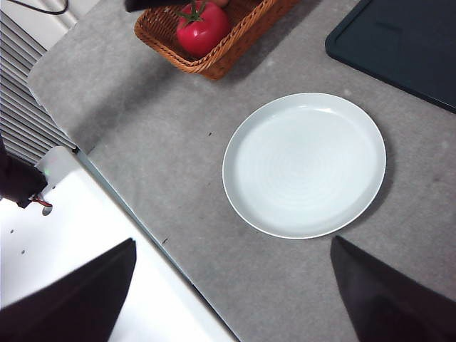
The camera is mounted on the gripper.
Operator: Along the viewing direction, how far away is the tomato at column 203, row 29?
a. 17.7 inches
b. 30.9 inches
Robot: a.
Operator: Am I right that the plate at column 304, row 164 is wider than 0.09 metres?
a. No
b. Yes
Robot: b.
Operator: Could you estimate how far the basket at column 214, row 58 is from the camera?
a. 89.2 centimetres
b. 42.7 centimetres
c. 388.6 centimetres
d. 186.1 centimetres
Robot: b.
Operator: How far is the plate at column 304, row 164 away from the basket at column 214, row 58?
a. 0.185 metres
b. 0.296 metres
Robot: a.
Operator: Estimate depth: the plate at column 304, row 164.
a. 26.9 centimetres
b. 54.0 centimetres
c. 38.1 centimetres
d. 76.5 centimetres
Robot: c.
